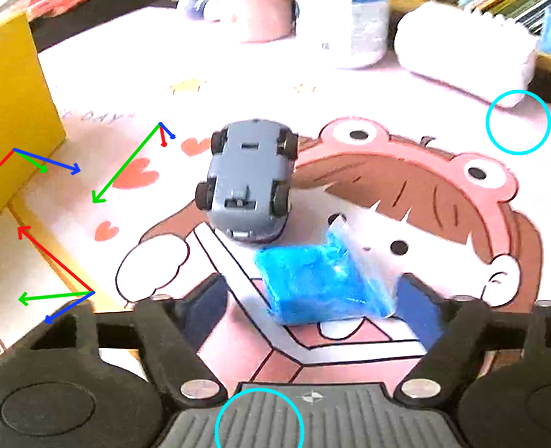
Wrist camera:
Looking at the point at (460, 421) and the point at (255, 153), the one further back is the point at (255, 153).
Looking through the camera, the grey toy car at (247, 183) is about 17.1cm away.
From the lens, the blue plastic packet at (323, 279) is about 15.4cm away.
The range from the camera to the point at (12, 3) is 84.4cm.
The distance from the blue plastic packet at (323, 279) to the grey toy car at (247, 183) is 5.5cm.
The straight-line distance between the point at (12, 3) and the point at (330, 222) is 131.4cm.
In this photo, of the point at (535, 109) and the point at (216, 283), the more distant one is the point at (535, 109).
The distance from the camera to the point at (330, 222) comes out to 20.3cm.
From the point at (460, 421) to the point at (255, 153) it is 14.9cm.
